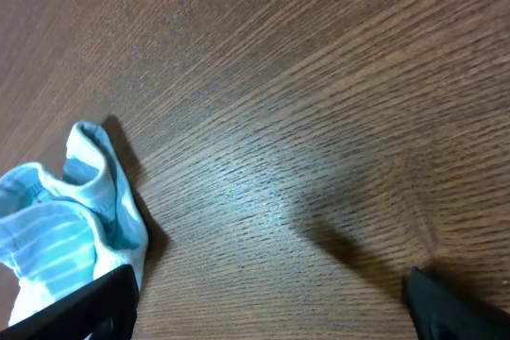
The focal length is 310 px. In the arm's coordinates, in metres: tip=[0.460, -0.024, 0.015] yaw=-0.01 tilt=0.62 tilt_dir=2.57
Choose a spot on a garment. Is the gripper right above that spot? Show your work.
Garment: at (62, 226)
Spot straight below the gripper: (314, 254)
Error right in the image: about -0.155 m
Error up in the image: about -0.010 m (as if seen from straight overhead; perspective puts the point's pixel above the landing spot)
Image right, in the arm's axes = (cos(yaw), sin(yaw)) = (cos(-0.01), sin(-0.01)) = (1.000, -0.010)
Image up, in the arm's axes = (-sin(yaw), cos(yaw)) = (0.010, 1.000)
Move = error right * image right + error up * image up = -0.155 * (1.000, -0.010) + (-0.010) * (0.010, 1.000) = (-0.155, -0.008) m
New position = tip + move = (0.460, -0.024) + (-0.155, -0.008) = (0.305, -0.032) m
Distance to move = sqrt((-0.155)^2 + (-0.008)^2) = 0.155 m
Lined up (within 0.02 m)? 0.155 >= 0.02, so no
